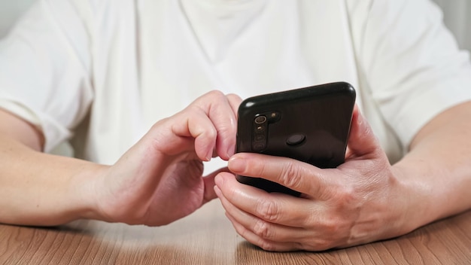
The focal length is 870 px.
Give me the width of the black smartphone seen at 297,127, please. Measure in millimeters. 79 mm
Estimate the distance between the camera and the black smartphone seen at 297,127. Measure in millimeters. 552 mm
